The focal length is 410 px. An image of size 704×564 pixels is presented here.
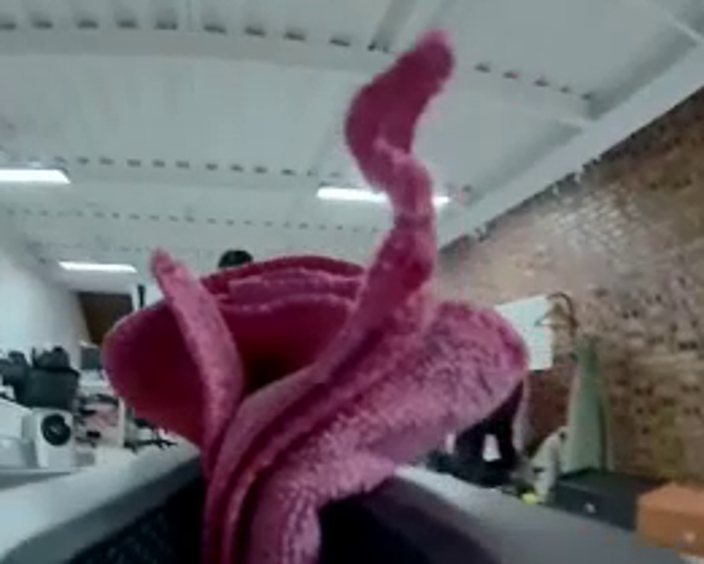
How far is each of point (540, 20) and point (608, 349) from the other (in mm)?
2095

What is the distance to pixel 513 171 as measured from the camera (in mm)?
3724

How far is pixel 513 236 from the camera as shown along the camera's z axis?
3648mm

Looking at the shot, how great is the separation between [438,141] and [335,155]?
0.882m

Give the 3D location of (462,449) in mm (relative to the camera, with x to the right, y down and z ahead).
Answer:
(745, 1088, 2651)

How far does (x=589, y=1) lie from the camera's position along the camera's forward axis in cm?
186.5

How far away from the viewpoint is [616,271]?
8.660 ft

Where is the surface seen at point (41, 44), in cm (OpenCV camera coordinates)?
(-168.0, -133.9, 161.1)

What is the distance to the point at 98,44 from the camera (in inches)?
68.01

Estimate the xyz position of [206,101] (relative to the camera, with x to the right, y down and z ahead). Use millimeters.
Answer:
(-989, -1282, 2559)

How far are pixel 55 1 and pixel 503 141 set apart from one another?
3.352m

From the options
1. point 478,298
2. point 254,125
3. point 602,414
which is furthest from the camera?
point 478,298

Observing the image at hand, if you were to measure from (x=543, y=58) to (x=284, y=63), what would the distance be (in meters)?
1.648

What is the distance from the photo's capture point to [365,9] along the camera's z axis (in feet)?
6.327

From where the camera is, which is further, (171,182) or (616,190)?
(171,182)

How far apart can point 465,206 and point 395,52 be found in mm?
2329

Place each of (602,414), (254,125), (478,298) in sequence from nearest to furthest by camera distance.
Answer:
(602,414)
(254,125)
(478,298)

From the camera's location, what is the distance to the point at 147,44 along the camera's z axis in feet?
5.967

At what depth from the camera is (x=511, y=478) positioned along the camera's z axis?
259.2 cm

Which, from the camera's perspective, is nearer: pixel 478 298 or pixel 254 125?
pixel 254 125

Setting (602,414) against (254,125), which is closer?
(602,414)

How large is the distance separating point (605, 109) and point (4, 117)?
4.540 metres

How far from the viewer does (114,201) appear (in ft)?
13.291
